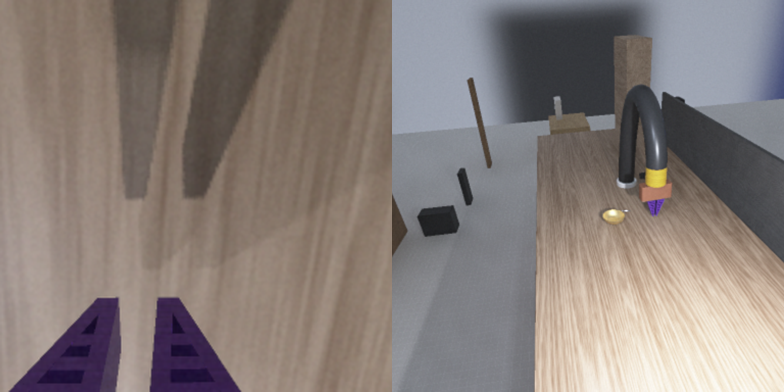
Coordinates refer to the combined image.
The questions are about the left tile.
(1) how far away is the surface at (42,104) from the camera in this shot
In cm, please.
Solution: Roughly 13 centimetres
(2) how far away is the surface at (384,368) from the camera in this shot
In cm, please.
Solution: Roughly 16 centimetres
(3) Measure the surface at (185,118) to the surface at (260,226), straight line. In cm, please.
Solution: Roughly 3 centimetres
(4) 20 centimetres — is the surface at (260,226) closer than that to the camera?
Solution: Yes
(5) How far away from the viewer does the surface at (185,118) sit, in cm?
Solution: Roughly 13 centimetres
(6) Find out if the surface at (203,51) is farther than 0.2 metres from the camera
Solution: No
